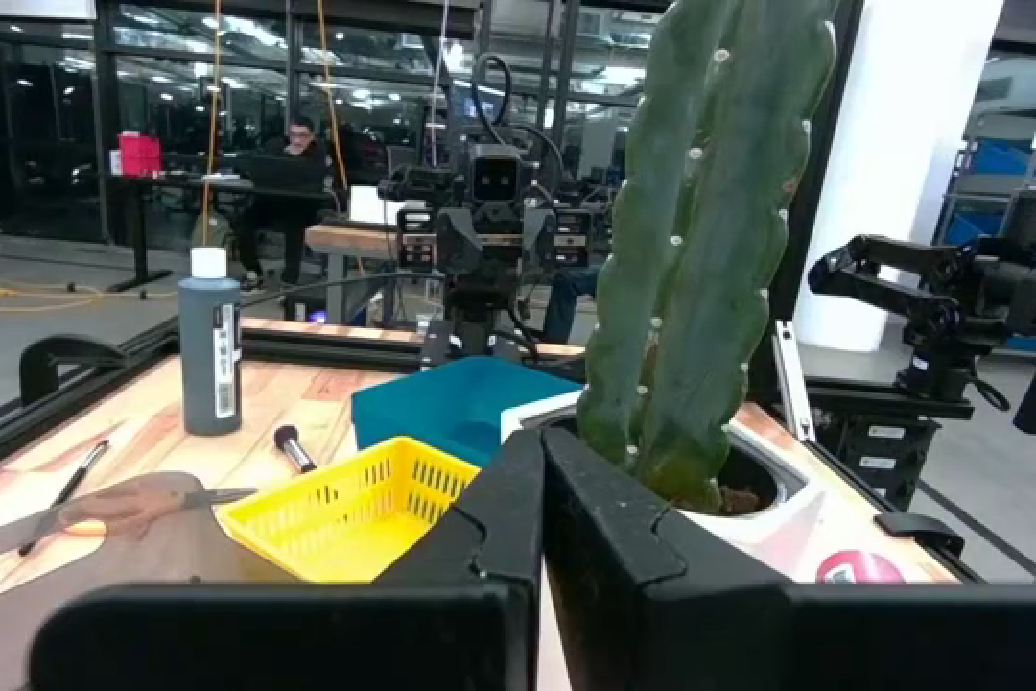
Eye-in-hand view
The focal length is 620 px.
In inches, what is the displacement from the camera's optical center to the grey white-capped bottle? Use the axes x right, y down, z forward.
(-9.4, -1.3, 21.0)
